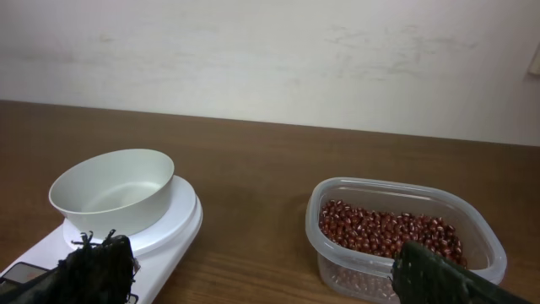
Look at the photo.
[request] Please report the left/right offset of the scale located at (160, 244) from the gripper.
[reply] Centering the tool tip on the scale located at (160, 244) calls for a sideways translation of 4.3 in to the left.
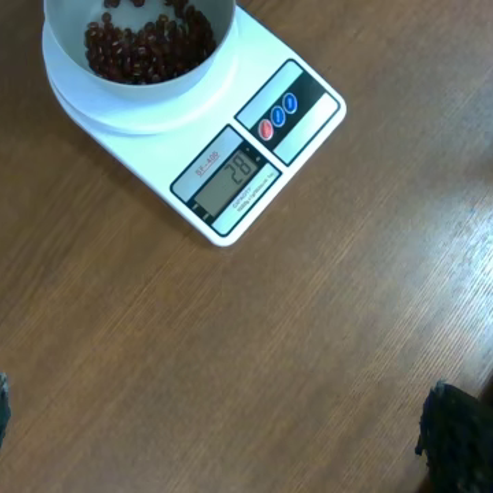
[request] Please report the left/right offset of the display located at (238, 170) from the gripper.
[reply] Centering the tool tip on the display located at (238, 170) calls for a sideways translation of 0.5 in to the right.
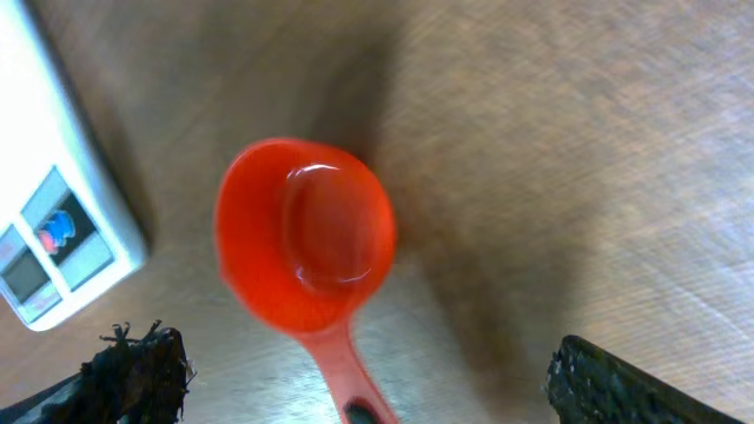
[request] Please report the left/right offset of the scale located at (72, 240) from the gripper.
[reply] Centering the tool tip on the scale located at (72, 240) calls for a sideways translation of 6.4 in to the left.
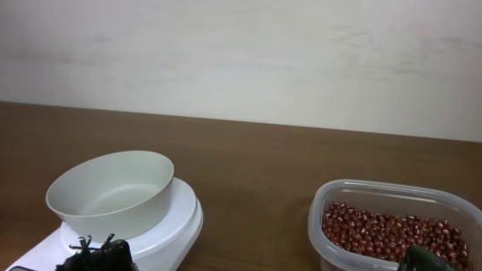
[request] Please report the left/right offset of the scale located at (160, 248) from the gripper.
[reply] Centering the tool tip on the scale located at (160, 248) calls for a sideways translation of 4.3 in to the left.
